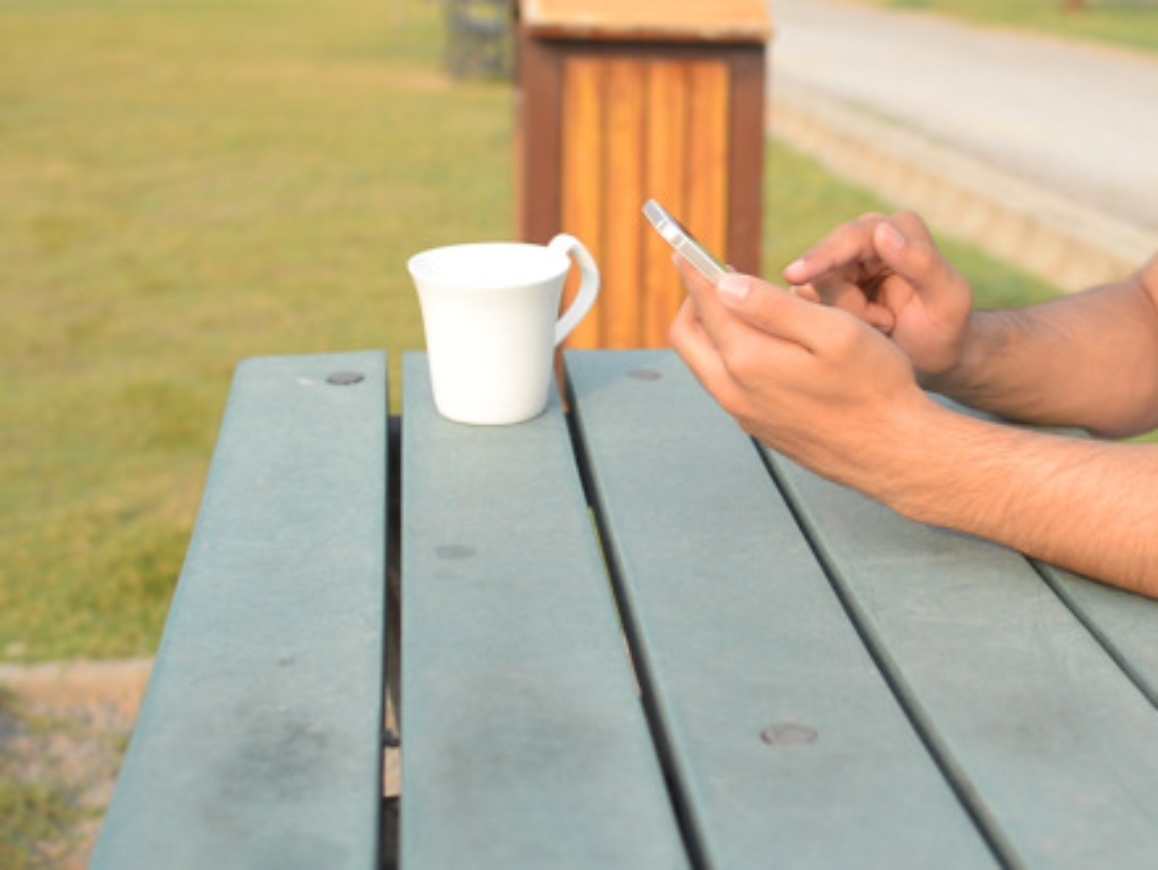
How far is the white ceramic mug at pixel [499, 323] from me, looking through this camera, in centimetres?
The white ceramic mug at pixel [499, 323] appears at a camera distance of 138.1 centimetres.
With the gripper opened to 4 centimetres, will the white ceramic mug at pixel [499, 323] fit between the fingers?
No.
